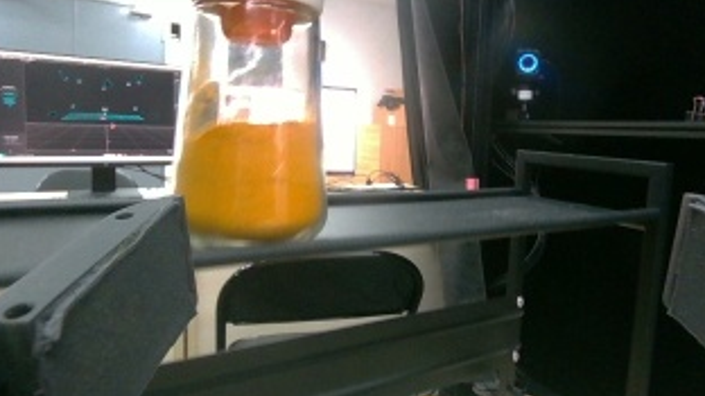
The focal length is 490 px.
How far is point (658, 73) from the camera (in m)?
1.214
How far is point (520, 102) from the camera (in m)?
1.544
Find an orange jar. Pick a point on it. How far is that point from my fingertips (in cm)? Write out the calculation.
Where the fingertips would meet: pixel (421, 212), depth: about 11.4 cm
Orange jar: pixel (254, 87), depth: about 20.5 cm
Ahead = object depth - fingertip depth = 20.5 - 11.4 = 9.1 cm
Right of the fingertips: about -6.2 cm
Down from the fingertips: about -4.6 cm
Total distance = sqrt(ahead^2 + right^2 + down^2) = sqrt(9.1^2 + (-6.2)^2 + (-4.6)^2) = 11.9 cm
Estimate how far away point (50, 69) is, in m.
1.529
